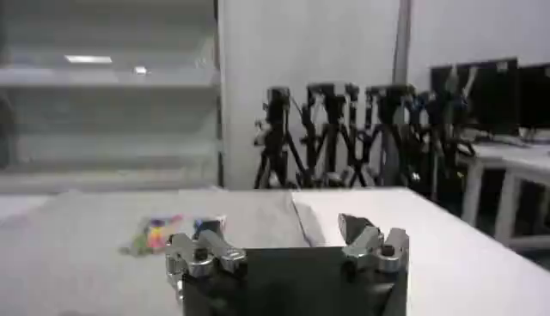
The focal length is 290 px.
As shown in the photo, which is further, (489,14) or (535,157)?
(489,14)

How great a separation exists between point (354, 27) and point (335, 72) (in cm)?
28.3

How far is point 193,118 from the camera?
54.41 inches

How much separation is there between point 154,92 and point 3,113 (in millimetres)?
634

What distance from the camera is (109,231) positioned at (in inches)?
18.62

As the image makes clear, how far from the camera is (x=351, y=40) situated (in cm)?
168.6

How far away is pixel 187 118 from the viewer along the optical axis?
1378 millimetres

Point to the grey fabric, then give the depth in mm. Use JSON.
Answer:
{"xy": [77, 257], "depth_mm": 398}

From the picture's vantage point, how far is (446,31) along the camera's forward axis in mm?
1769

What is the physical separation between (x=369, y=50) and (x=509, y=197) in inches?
42.51

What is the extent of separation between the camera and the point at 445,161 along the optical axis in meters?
1.294

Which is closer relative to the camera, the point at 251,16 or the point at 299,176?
the point at 299,176

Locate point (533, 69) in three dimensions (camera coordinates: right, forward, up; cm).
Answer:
(126.0, 139.4, 46.2)

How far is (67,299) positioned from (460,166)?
1.520 meters

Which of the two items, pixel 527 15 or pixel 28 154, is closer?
pixel 28 154

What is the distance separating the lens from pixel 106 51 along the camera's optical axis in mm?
1285

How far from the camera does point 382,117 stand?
1330 mm

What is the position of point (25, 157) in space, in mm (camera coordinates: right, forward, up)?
(-1090, 1213, 25)
